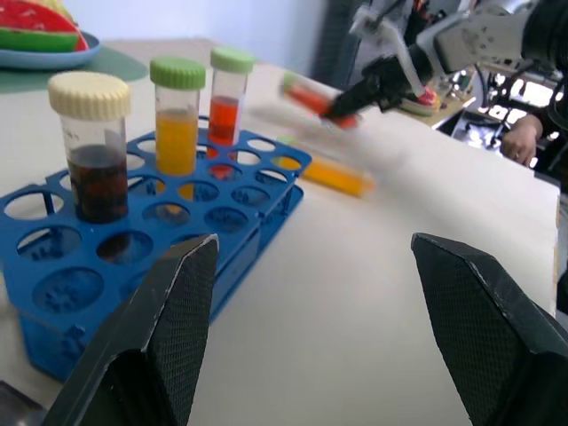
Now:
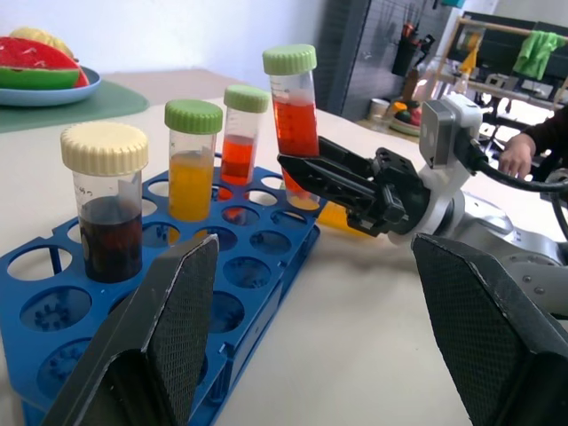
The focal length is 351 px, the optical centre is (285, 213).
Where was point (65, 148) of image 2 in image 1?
[51, 92]
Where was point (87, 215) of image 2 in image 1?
[75, 158]
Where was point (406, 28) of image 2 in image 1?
[417, 2]
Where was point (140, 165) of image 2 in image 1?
[123, 112]
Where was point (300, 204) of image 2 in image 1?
[283, 164]
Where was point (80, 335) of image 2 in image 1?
[67, 263]
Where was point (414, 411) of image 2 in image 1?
[374, 352]
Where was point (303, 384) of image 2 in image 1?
[274, 325]
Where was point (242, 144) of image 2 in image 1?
[228, 105]
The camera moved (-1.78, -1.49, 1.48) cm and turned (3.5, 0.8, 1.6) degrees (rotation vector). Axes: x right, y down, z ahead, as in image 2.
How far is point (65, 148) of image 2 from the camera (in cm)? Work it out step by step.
In image 1: (51, 92)
Lens distortion: small
Corrected for the turn = (51, 92) rotated by (-3.5, -0.8, -1.6) degrees = (45, 121)
Parallax in y = 121 - 148 = -27 px
Pixels from centre = 121 - 213 = -92 px
Depth = (focal length * move down - pixels from centre * move ahead) / parallax = (351 * (-1.49) - (-92) * 1.48) / (-27) = (-522.99 - (-136.16)) / (-27) = -386.83 / (-27) = 14.3 cm
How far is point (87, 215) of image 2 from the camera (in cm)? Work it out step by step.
In image 1: (75, 158)
Lens distortion: small
Corrected for the turn = (75, 158) rotated by (-3.5, -0.8, -1.6) degrees = (69, 185)
Parallax in y = 185 - 215 = -30 px
Pixels from centre = 185 - 213 = -28 px
Depth = (focal length * move down - pixels from centre * move ahead) / parallax = (351 * (-1.49) - (-28) * 1.48) / (-30) = (-522.99 - (-41.44)) / (-30) = -481.55 / (-30) = 16.1 cm
